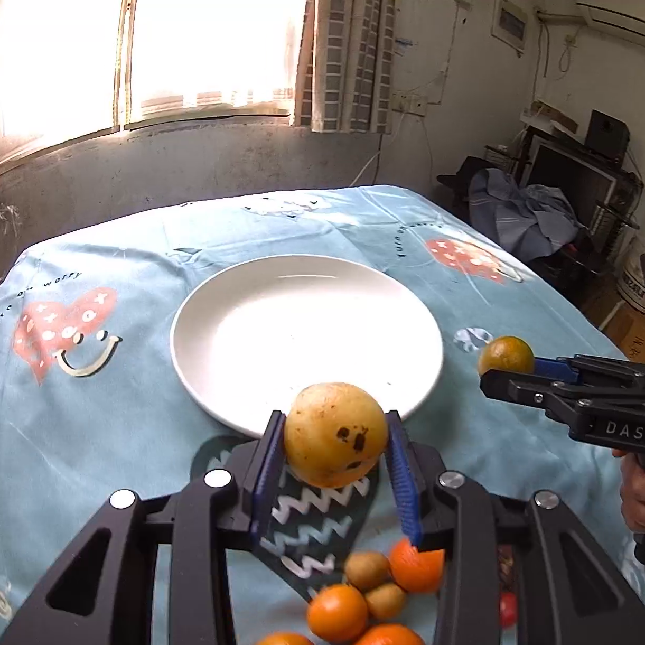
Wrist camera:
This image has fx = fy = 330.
Between the white plate near [270, 327] and the smooth yellow-orange fruit near [334, 430], the greater distance from the camera belongs to the white plate.
From the image, the width of the smooth yellow-orange fruit near [334, 430] is estimated at three centimetres.
